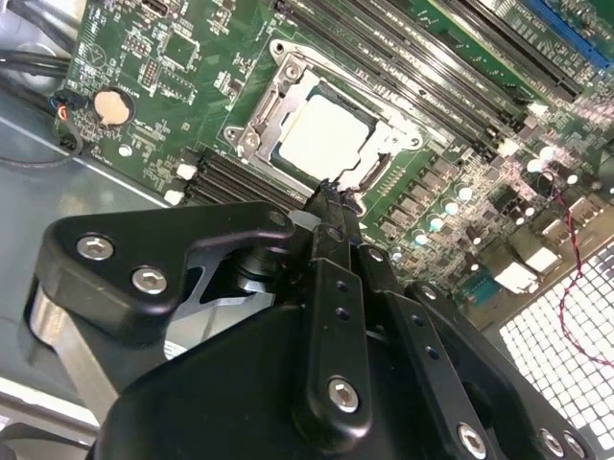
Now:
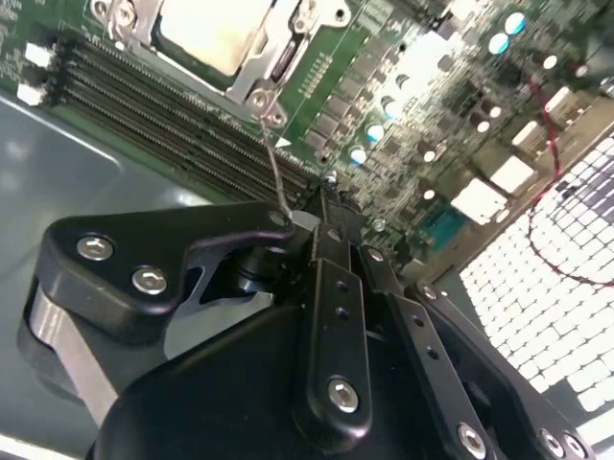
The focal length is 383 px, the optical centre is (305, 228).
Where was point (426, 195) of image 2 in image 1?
[472, 268]
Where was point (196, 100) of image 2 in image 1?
[295, 196]
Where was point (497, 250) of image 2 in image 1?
[530, 316]
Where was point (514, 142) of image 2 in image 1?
[543, 233]
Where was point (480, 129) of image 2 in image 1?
[517, 223]
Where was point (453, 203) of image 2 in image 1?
[496, 279]
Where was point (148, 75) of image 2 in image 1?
[260, 178]
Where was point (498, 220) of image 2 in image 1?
[530, 291]
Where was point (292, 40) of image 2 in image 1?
[378, 160]
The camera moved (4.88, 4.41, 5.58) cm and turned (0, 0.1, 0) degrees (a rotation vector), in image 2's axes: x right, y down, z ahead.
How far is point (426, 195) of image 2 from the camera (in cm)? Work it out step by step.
Match in image 1: (472, 268)
Lens distortion: small
With the camera's turn undone = (472, 268) rotated by (0, -0.1, 0) degrees = (471, 268)
Disparity in y = 268 - 195 = 73 px
Pixels from centre = 268 - 228 = 40 px
Depth = (focal length * move down - pixels from centre * move ahead) / disparity = (383 * 4.41 - 40 * 5.58) / 73 = (1689.03 - 223.2) / 73 = 1465.83 / 73 = 20.1 cm
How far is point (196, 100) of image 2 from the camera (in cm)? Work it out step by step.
Match in image 1: (295, 196)
Lens distortion: small
With the camera's turn undone = (295, 196) rotated by (0, -0.1, 0) degrees = (294, 196)
Disparity in x = 294 - 196 = 98 px
Pixels from centre = 294 - 305 = -11 px
Depth = (focal length * move right - pixels from centre * move ahead) / disparity = (383 * 4.88 - (-11) * 5.58) / 98 = (1869.04 - (-61.38)) / 98 = 1930.42 / 98 = 19.7 cm
